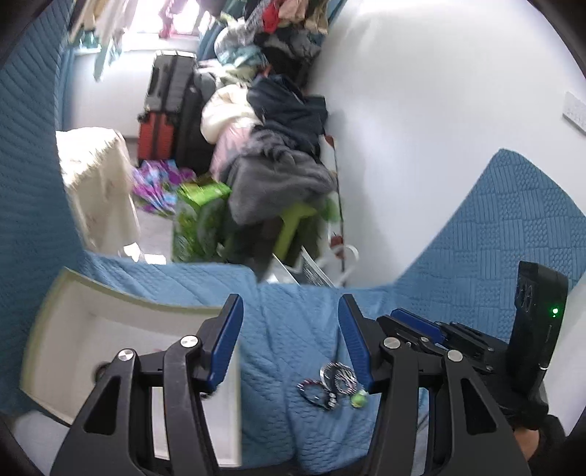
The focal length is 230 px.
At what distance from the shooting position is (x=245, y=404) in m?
0.246

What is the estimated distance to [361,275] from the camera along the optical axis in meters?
0.790

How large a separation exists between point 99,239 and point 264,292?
0.465m

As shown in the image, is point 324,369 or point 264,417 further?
point 324,369

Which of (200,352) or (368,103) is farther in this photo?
(368,103)

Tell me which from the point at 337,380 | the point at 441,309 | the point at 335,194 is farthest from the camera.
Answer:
the point at 335,194

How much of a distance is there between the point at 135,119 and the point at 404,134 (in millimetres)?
2115

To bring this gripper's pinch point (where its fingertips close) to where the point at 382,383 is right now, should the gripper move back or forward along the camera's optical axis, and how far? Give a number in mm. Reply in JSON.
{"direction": "back", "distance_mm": 68}

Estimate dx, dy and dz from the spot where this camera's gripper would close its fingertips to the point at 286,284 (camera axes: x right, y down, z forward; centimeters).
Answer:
(-0.6, 5.1, 32.1)

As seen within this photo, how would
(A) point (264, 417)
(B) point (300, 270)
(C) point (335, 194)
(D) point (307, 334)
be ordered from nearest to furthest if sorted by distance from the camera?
(A) point (264, 417)
(D) point (307, 334)
(B) point (300, 270)
(C) point (335, 194)

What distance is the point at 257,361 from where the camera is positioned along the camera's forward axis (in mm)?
303

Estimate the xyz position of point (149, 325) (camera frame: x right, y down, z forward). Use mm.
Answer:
(-200, 119, 260)

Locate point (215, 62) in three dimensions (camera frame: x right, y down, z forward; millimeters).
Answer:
(-509, -1226, 1105)

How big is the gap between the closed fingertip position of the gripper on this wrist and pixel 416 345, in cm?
10.1

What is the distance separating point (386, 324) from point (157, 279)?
1.201 feet

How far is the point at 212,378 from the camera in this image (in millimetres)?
65

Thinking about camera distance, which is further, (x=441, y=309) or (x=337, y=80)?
(x=337, y=80)

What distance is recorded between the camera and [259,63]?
40.25 inches

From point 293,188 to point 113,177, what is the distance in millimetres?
544

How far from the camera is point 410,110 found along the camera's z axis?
1.939 feet

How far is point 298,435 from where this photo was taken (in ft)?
0.743

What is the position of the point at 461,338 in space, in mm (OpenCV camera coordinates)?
(150, 85, 141)

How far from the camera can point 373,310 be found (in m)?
0.492

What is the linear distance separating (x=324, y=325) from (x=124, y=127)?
2272 mm

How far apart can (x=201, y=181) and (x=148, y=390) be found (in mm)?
789

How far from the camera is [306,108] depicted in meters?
0.876

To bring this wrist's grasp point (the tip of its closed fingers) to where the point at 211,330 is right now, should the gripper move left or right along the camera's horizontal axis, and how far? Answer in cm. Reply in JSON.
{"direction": "left", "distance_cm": 3.3}
